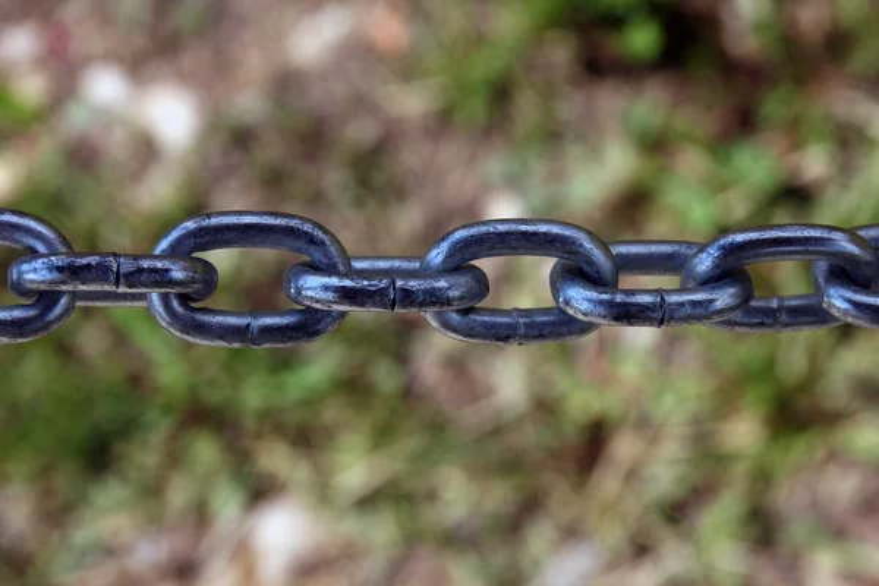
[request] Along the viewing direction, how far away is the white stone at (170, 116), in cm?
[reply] 52.3cm
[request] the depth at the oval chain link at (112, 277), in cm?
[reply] 26.3cm
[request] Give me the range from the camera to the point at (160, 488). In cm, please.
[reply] 47.5cm
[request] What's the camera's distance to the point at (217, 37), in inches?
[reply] 20.9in
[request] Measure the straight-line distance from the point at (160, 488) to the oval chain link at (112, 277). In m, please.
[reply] 0.226m
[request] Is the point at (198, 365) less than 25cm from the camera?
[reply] no
